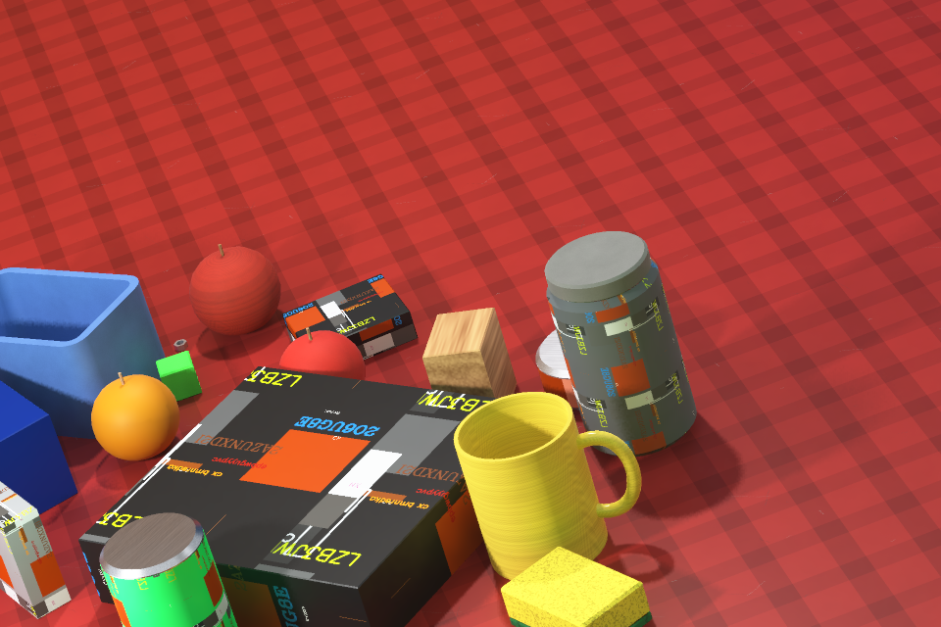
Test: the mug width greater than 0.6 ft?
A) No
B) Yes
A
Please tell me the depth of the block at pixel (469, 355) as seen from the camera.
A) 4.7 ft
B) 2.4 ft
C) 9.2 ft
C
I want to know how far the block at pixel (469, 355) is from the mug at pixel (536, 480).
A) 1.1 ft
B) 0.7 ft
B
